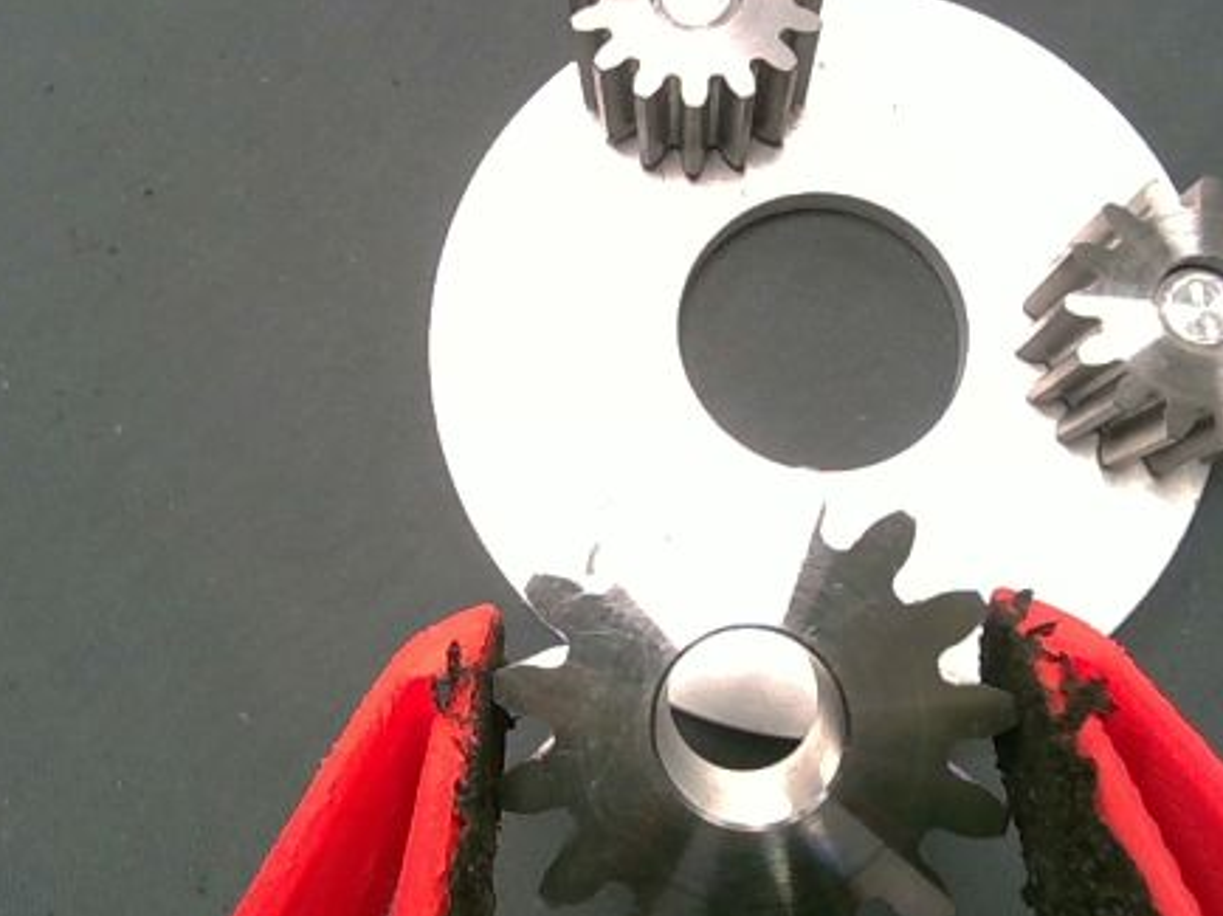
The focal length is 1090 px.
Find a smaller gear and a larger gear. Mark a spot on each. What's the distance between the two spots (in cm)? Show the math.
Smaller gear: at (691, 1), depth ≈ 17.9 cm
Larger gear: at (756, 776), depth ≈ 9.1 cm
Gap across the image ≈ 9.5 cm
Depth gap = 17.9 - 9.1 = 8.8 cm
Straight-line distance = sqrt(gap across the image^2 + depth gap^2) = sqrt(9.5^2 + 8.8^2) = 12.9 cm
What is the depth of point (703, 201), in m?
0.20
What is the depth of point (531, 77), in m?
0.21
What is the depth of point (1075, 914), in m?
0.07
